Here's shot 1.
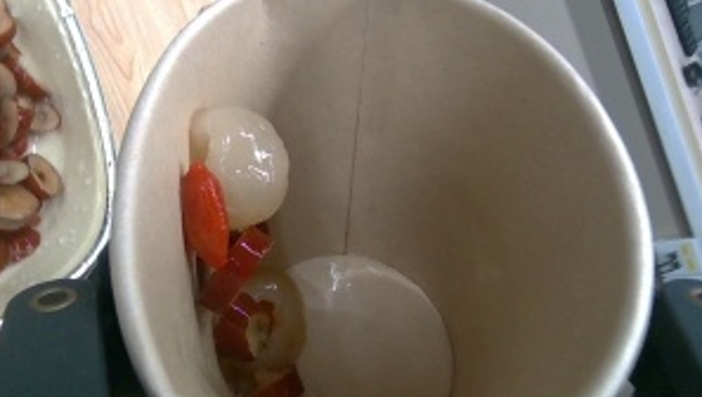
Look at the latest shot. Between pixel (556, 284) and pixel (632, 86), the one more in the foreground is pixel (556, 284).
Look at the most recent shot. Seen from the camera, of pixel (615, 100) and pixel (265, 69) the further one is pixel (615, 100).
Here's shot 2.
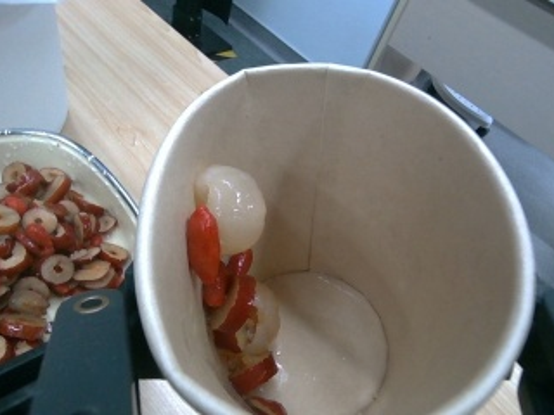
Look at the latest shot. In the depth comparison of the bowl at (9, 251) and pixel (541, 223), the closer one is the bowl at (9, 251).
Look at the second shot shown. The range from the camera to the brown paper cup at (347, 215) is 15.4 centimeters.
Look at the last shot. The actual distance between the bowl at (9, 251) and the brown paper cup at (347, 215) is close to 15.4 centimeters.
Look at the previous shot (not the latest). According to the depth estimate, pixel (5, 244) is 15.8 centimeters from the camera.
